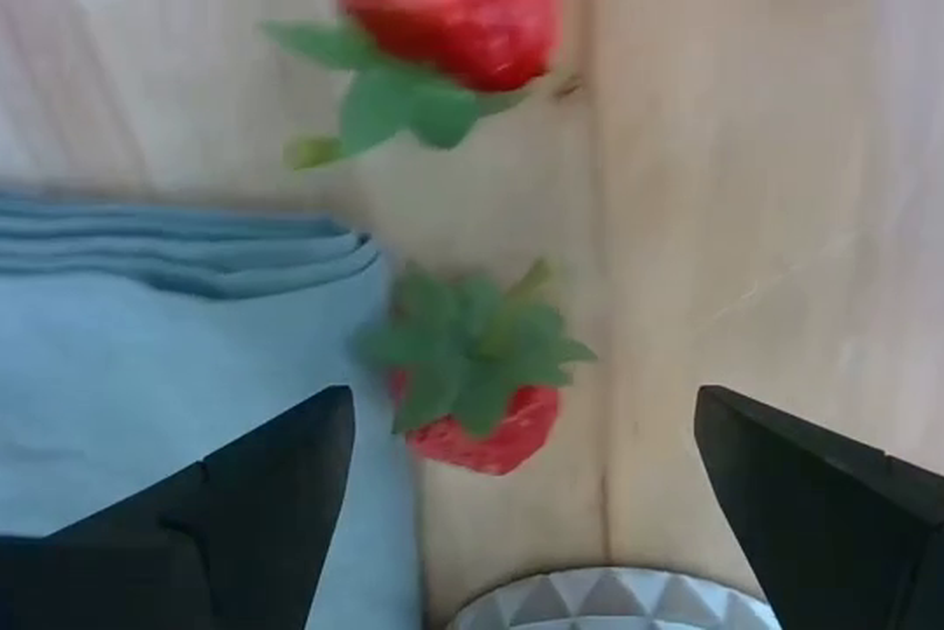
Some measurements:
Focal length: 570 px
distance left right from fingers to the strawberry at x=476, y=394?
Answer: 1.3 centimeters left
Can you tell me how I should move the hand, sideways, vertically and forward or back, to get to the folded grey cloth at x=123, y=350?
1) 8.0 centimeters left / 1.1 centimeters up / 0.2 centimeters forward
2) 8.0 centimeters right / 1.1 centimeters up / 0.2 centimeters forward
Answer: 1)
What distance is the strawberry at x=476, y=394 from the camera at?
1) 48.8 centimeters
2) 17.1 centimeters
3) 28.9 centimeters
4) 10.1 centimeters
Answer: 4)
